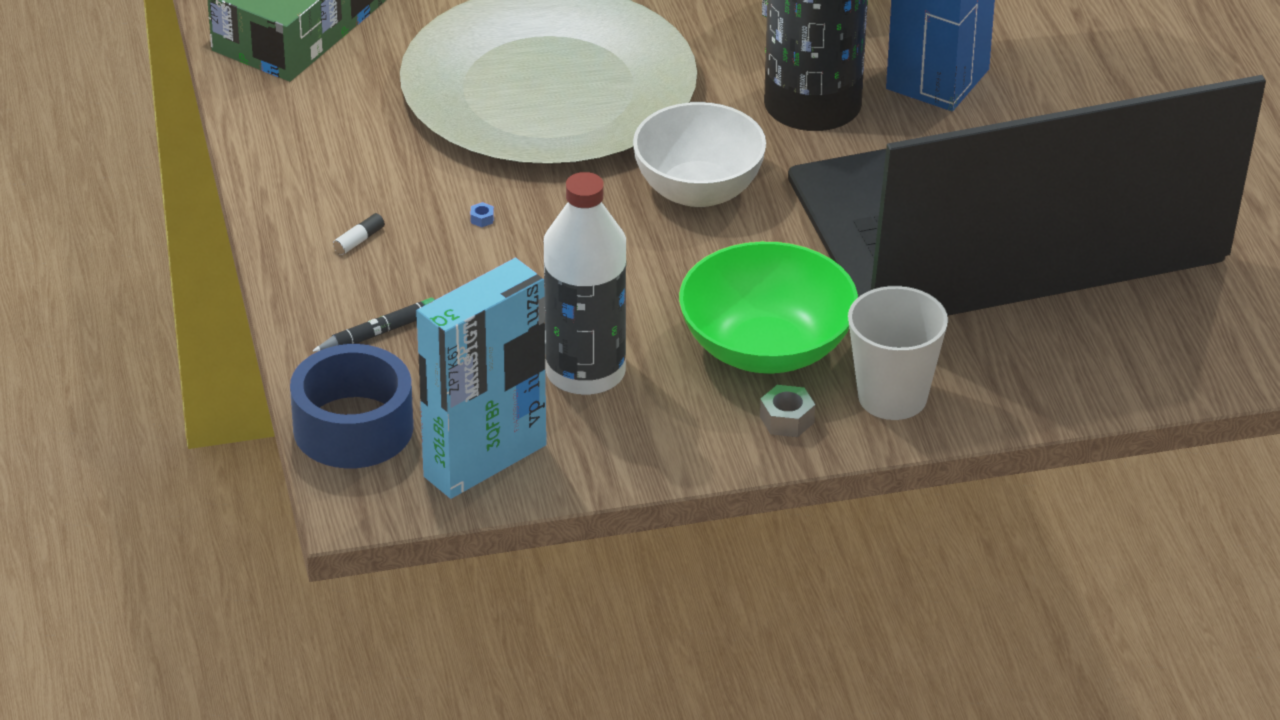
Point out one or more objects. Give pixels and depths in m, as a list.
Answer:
- laptop (1042, 198): 3.122 m

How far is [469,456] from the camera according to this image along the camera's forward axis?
9.866 ft

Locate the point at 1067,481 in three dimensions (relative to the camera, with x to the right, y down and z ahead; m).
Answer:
(0.472, 0.134, 4.209)

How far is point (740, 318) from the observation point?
125.34 inches

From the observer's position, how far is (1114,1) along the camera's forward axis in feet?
11.616

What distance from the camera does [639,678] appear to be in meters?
3.975

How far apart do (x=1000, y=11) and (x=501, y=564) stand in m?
0.927

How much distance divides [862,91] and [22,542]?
3.967 feet

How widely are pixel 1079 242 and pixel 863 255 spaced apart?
18.7cm

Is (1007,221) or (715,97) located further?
(715,97)

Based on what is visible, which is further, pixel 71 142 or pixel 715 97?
pixel 71 142

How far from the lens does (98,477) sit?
4.205 meters

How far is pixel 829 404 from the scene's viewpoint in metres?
3.109

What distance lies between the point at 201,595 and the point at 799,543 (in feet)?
2.120

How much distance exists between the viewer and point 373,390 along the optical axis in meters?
3.104

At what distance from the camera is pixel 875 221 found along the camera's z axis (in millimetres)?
3271

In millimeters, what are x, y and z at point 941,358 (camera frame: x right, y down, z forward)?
(249, -1, 3153)

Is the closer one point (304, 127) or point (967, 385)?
point (967, 385)
